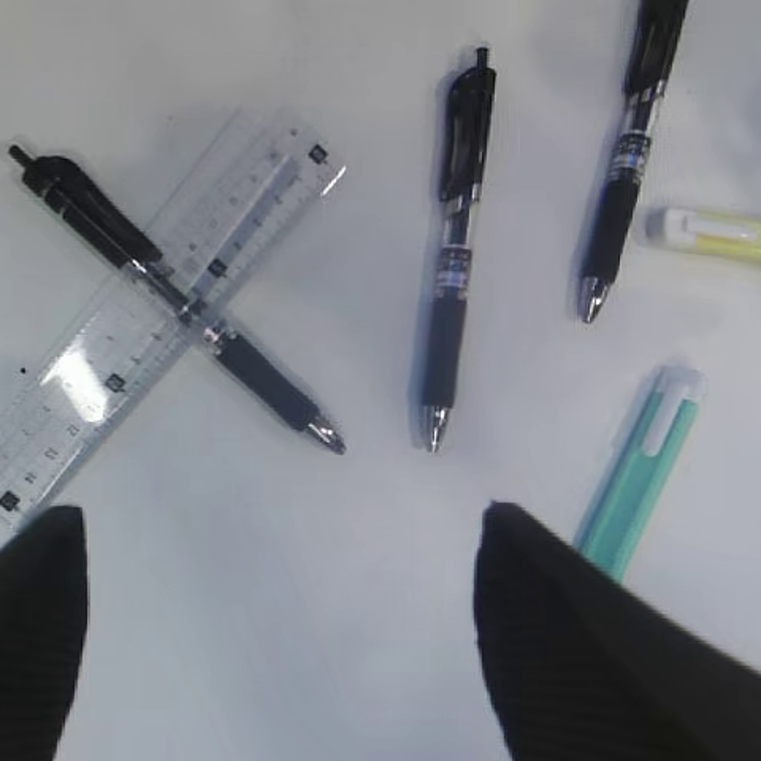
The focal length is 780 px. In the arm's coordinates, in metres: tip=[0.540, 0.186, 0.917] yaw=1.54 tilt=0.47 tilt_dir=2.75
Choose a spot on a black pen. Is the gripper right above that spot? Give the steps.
Black pen: pixel (175, 292)
Where the gripper would land: (199, 478)
Offset right in the image ≈ -0.010 m
Offset up in the image ≈ 0.062 m
Image right, in the arm's axes = (cos(yaw), sin(yaw)) = (cos(1.54), sin(1.54)) = (0.031, 1.000)
Image up, in the arm's axes = (-sin(yaw), cos(yaw)) = (-1.000, 0.031)
Move = offset right × image right + offset up × image up = -0.010 × (0.031, 1.000) + 0.062 × (-1.000, 0.031) = (-0.062, -0.008) m
New position = tip + move = (0.540, 0.186) + (-0.062, -0.008) = (0.478, 0.178) m
Length of the move = √((-0.062)² + (-0.008)²) = 0.063 m
Lined up (within 0.02 m)? 0.063 ≥ 0.02, so no
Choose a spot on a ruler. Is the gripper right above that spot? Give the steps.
Ruler: pixel (102, 373)
Where the gripper would land: (199, 478)
Offset right in the image ≈ -0.033 m
Offset up in the image ≈ 0.034 m
Image right, in the arm's axes = (cos(yaw), sin(yaw)) = (cos(1.54), sin(1.54)) = (0.031, 1.000)
Image up, in the arm's axes = (-sin(yaw), cos(yaw)) = (-1.000, 0.031)
Move = offset right × image right + offset up × image up = -0.033 × (0.031, 1.000) + 0.034 × (-1.000, 0.031) = (-0.035, -0.032) m
New position = tip + move = (0.540, 0.186) + (-0.035, -0.032) = (0.505, 0.154) m
Length of the move = √((-0.035)² + (-0.032)²) = 0.047 m
Lined up (within 0.02 m)? 0.047 ≥ 0.02, so no
